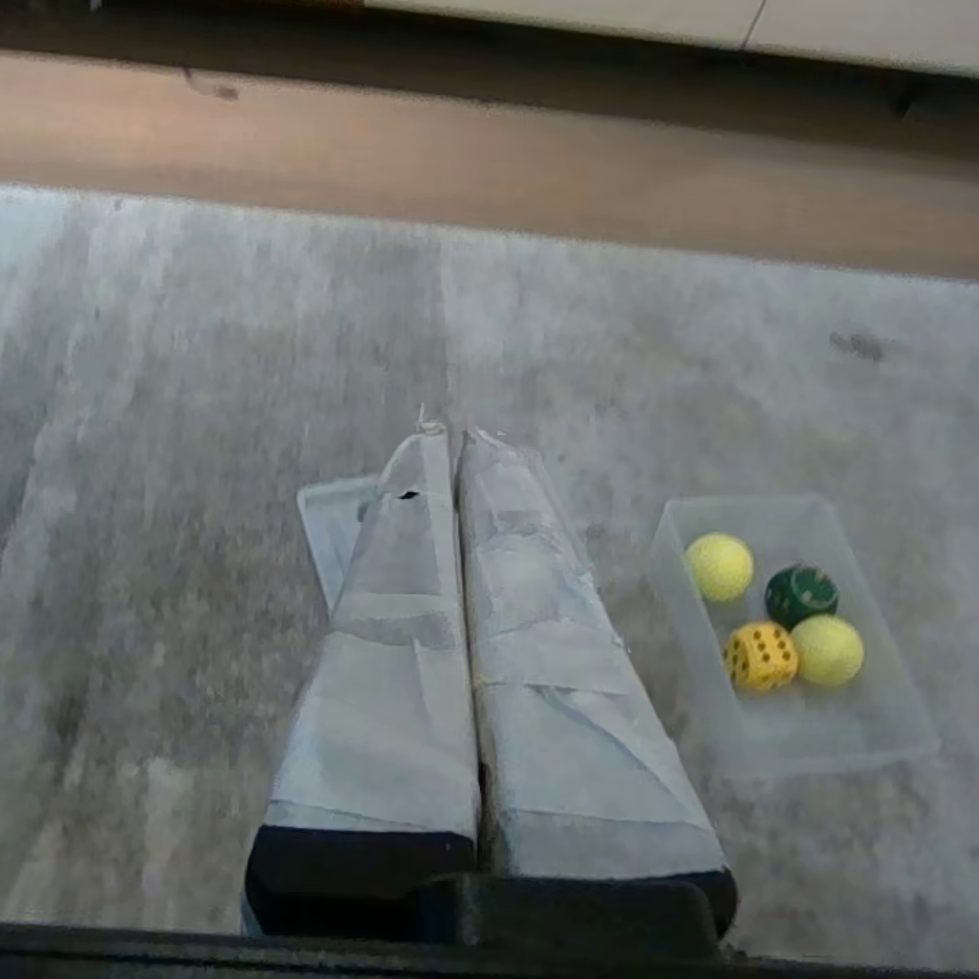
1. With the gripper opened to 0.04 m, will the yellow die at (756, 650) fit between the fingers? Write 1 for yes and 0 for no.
0
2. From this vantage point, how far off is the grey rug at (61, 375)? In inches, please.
I'd estimate 38.2 in.
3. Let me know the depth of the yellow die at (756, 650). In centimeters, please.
Estimated at 80.9 cm.
